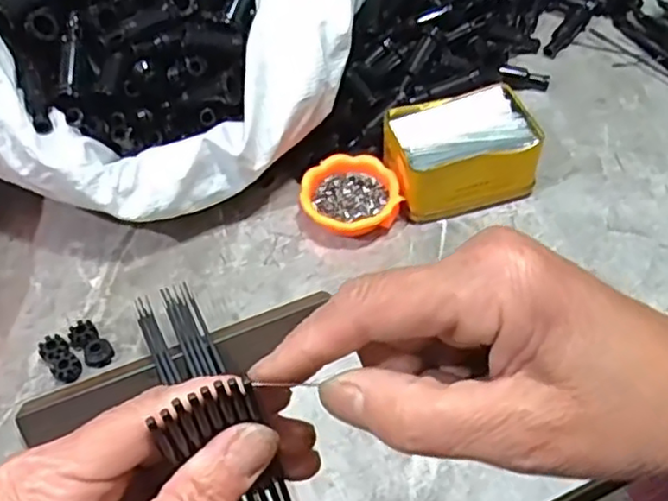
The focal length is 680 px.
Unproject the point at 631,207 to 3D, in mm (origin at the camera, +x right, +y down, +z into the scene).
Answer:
(242, -35, 549)

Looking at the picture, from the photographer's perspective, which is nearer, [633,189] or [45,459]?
[45,459]

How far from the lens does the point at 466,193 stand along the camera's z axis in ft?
1.757

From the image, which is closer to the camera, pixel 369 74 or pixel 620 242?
pixel 620 242

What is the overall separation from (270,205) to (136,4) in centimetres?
19.4

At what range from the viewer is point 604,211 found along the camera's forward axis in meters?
0.550

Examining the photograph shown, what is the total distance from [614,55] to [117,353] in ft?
1.822

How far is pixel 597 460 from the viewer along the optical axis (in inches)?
7.33

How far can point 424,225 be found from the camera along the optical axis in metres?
0.545

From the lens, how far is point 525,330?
7.24 inches

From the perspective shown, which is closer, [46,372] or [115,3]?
[46,372]

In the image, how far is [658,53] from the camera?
2.218 ft

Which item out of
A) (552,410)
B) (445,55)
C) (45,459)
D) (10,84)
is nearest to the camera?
(552,410)

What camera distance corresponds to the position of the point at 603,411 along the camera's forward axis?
0.183 metres

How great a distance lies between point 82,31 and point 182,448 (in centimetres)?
40.9

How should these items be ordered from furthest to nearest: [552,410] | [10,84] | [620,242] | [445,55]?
[445,55], [620,242], [10,84], [552,410]

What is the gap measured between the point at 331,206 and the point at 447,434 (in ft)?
1.230

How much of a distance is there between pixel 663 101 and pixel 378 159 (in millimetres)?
290

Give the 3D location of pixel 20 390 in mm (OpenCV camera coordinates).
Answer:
(-218, 97, 471)

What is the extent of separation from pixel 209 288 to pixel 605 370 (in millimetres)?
375

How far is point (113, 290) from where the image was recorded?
0.521 metres

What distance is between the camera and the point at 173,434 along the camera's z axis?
218mm

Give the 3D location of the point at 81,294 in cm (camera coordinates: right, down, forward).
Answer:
(-19.5, 3.4, 52.2)
